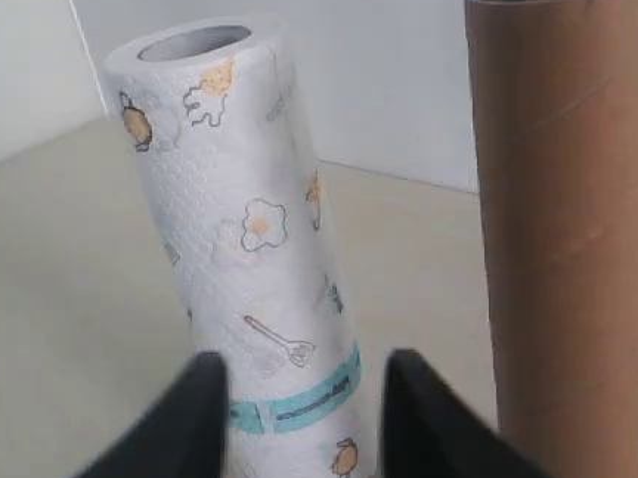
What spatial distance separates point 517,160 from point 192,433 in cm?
14.8

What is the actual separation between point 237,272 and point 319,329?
0.176 feet

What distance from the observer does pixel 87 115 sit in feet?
3.368

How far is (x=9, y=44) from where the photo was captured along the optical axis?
923 mm

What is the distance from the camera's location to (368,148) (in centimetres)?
72.7

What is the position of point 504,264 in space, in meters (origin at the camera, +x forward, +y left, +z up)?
(0.233, -0.059, -0.008)

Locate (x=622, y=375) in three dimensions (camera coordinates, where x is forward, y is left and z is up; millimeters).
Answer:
(237, -97, -43)

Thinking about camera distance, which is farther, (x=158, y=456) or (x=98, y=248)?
(x=98, y=248)

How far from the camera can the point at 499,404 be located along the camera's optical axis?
269 mm

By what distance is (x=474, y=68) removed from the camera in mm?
213

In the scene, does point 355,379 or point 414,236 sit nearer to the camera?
point 355,379

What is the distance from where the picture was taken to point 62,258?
27.06 inches

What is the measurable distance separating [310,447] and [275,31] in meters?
0.201

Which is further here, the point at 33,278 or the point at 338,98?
the point at 338,98

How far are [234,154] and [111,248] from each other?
16.84 inches

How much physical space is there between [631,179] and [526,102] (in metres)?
0.037

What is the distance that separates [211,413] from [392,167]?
0.634 metres

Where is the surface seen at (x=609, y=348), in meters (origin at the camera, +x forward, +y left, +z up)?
(0.231, -0.090, -0.034)

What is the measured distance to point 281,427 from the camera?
1.177 ft

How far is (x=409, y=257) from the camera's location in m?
0.587

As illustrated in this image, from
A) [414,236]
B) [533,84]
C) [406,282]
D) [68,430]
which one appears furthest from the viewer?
[414,236]

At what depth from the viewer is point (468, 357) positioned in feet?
1.544

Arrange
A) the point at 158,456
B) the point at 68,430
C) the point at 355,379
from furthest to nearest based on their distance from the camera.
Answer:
1. the point at 68,430
2. the point at 355,379
3. the point at 158,456
